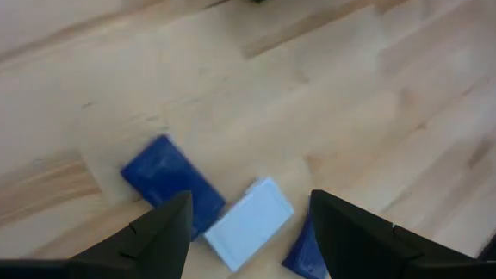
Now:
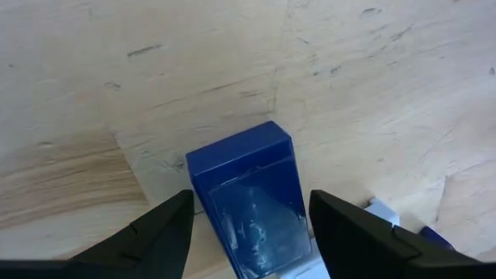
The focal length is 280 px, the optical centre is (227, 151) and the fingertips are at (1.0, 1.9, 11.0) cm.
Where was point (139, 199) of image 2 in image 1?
[95, 193]
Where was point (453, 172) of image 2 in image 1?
[307, 153]
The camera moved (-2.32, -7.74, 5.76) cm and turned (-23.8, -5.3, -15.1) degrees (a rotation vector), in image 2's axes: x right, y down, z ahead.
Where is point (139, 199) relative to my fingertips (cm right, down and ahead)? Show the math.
Match in image 1: (95, 193)
Lens distortion: small
With the camera's turn undone = (95, 193) rotated by (23.8, 5.3, 15.1) degrees = (129, 43)
Parallax in y = 43 - 199 = -156 px
Pixels from centre = 43 - 151 = -108 px
Depth = (focal length * move down - pixels from centre * move ahead) / parallax = (280 * (-7.74) - (-108) * 5.76) / (-156) = (-2167.2 - (-622.08)) / (-156) = -1545.12 / (-156) = 9.9 cm
Right of the camera = (x - centre x) * depth / focal length = (139 - 227) * 9.9 / 280 = -3.1 cm
Down from the camera = (y - centre y) * depth / focal length = (199 - 151) * 9.9 / 280 = 1.7 cm
From the fingertips = (right, down, depth) - fingertips = (-3.1, 1.7, 9.9) - (1.0, 1.9, 11.0) = (-4.1, -0.2, -1.1) cm
Between the fingers? maybe
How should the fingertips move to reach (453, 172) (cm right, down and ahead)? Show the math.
Match in image 1: (307, 153)
Lens distortion: small
With the camera's turn undone = (307, 153) rotated by (23.8, 5.3, 15.1) degrees = (356, 57)
Parallax in y = 57 - 172 = -115 px
Pixels from centre = 57 - 151 = -94 px
Depth = (focal length * move down - pixels from centre * move ahead) / parallax = (280 * (-7.74) - (-94) * 5.76) / (-115) = (-2167.2 - (-541.44)) / (-115) = -1625.76 / (-115) = 14.1 cm
Right of the camera = (x - centre x) * depth / focal length = (453 - 227) * 14.1 / 280 = 11.4 cm
Down from the camera = (y - centre y) * depth / focal length = (172 - 151) * 14.1 / 280 = 1.1 cm
From the fingertips = (right, down, depth) - fingertips = (11.4, 1.1, 14.1) - (1.0, 1.9, 11.0) = (10.4, -0.8, 3.1) cm
Between the fingers? no
